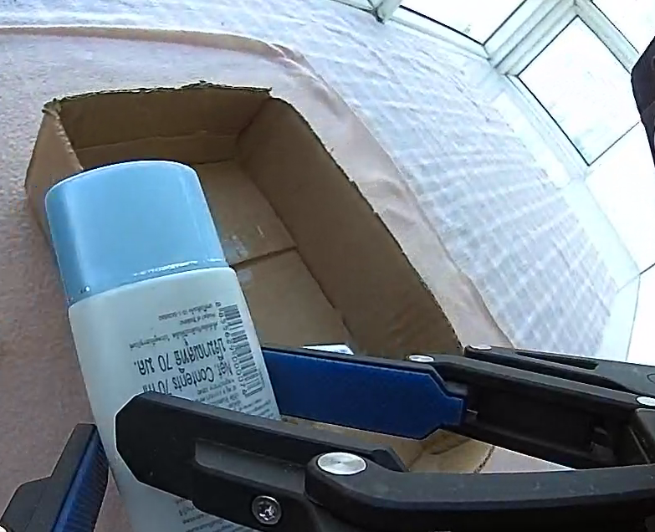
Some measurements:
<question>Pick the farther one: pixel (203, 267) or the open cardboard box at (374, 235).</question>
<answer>The open cardboard box at (374, 235) is farther.</answer>
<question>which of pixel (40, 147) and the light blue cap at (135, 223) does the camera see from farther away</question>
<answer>I think pixel (40, 147).</answer>
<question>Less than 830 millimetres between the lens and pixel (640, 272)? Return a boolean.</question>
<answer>False</answer>
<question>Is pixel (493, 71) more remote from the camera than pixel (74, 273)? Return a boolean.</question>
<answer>True</answer>
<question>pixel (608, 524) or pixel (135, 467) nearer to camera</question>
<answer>Pixel (608, 524) is the nearer one.</answer>
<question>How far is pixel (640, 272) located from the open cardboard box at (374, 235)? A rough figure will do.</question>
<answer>About 1433 millimetres.</answer>
